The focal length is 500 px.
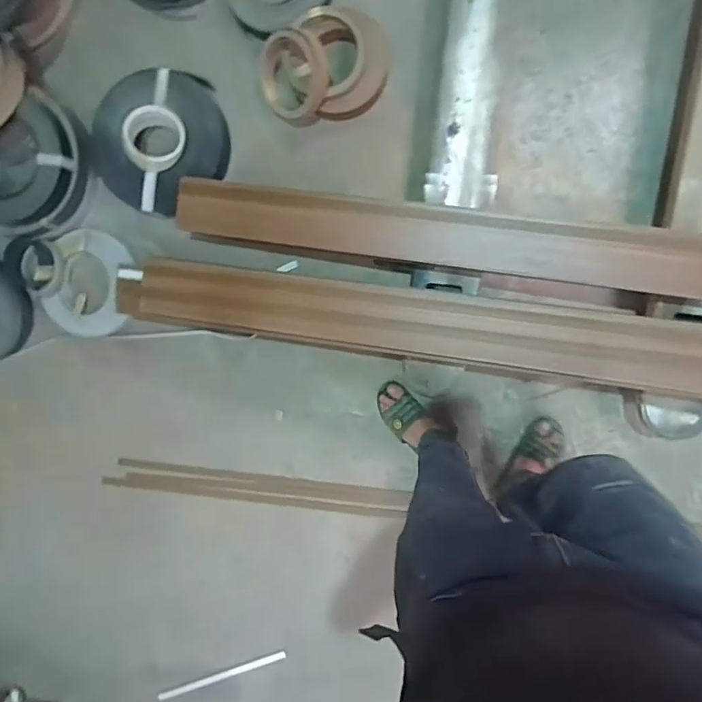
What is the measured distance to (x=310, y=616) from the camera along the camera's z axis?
1.406 metres

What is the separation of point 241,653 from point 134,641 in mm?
387

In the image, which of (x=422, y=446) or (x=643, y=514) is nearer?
(x=643, y=514)

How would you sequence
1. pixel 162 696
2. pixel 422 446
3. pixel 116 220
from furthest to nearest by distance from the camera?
pixel 162 696 → pixel 116 220 → pixel 422 446

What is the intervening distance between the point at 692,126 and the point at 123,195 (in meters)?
1.342

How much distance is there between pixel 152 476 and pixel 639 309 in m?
1.302

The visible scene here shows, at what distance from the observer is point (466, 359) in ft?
4.013

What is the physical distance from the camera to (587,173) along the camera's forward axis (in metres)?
1.209

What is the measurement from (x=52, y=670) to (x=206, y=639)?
0.527m

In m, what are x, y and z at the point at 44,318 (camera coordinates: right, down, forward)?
(-0.878, -0.093, 1.438)

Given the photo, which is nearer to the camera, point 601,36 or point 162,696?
point 601,36

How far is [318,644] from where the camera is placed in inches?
54.65

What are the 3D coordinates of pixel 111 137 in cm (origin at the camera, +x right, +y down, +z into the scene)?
(-60.6, -54.2, 127.1)

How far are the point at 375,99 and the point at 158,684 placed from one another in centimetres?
179.1

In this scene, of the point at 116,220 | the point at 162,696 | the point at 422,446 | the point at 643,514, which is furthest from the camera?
the point at 162,696

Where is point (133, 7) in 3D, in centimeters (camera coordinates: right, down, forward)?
(-55.7, -88.1, 128.5)

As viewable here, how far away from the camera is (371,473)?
4.473ft

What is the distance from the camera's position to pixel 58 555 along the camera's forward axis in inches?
63.42

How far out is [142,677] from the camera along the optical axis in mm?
1550

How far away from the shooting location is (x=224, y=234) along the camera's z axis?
1255 mm

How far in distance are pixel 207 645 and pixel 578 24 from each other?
1.939m

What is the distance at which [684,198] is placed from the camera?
106.3 cm

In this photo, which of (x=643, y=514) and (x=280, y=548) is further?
(x=280, y=548)
